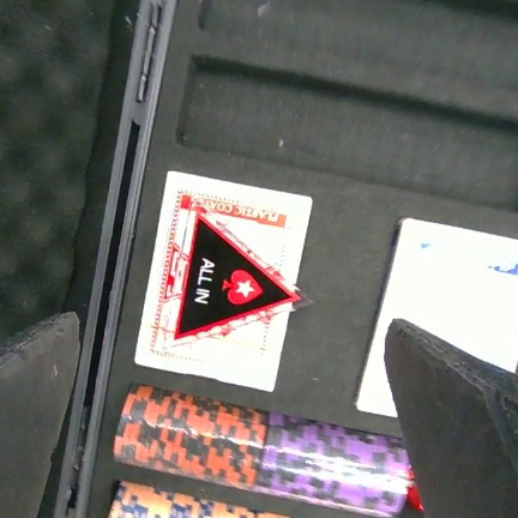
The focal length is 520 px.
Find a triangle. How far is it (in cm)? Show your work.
Pixel: (230, 288)
Endpoints: (205, 219), (238, 318)
Span in the image = sqrt((238 - 205)^2 + (318 - 219)^2) = 104 px
True span: about 4.7 cm
Distance = focal length * true span / span in the image = 520 * 4.7 / 104 = 23.5 cm
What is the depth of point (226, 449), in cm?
23.3
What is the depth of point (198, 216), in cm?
23.1
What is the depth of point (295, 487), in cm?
23.4
